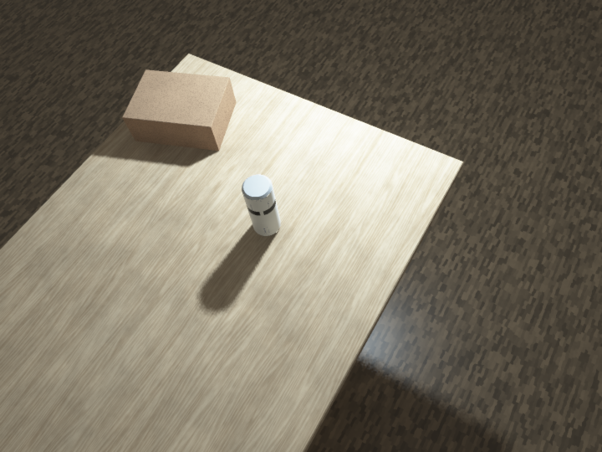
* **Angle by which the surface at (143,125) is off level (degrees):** 90°
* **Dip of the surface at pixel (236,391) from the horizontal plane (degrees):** 0°
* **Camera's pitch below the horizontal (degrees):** 60°
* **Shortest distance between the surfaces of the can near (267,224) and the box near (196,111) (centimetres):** 19 cm
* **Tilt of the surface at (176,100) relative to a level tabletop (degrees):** 0°
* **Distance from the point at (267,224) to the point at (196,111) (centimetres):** 30 cm
